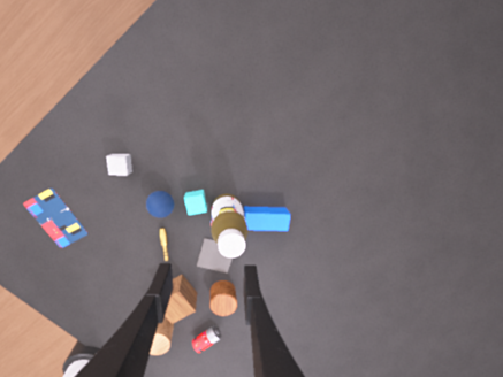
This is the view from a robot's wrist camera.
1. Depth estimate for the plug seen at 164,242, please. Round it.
39cm.
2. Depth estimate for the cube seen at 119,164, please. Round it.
34cm.
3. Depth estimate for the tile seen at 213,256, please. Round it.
42cm.
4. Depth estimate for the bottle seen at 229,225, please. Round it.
30cm.
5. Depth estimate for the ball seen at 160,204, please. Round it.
35cm.
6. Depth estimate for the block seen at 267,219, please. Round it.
39cm.
